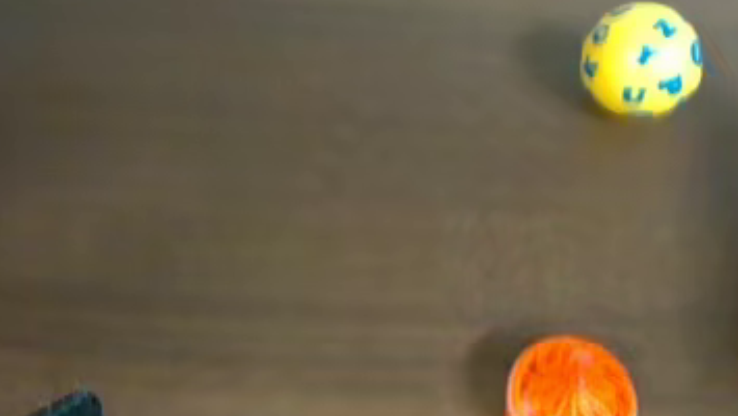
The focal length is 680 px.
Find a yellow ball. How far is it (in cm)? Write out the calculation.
Pixel: (641, 59)
Edges: (583, 59), (701, 59)
Size in pixels = 701 − 583 = 118 px
Actual size ≈ 6.3 cm
Depth = focal length × actual size / size in pixels = 680 × 6.3 / 118 = 36.3 cm
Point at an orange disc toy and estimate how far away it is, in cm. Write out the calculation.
Pixel: (572, 406)
Edges: (508, 407), (637, 407)
Size in pixels = 637 − 508 = 129 px
Actual size ≈ 5.1 cm
Depth = focal length × actual size / size in pixels = 680 × 5.1 / 129 = 26.9 cm
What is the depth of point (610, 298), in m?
0.33
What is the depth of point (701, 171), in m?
0.38
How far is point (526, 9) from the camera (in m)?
0.47
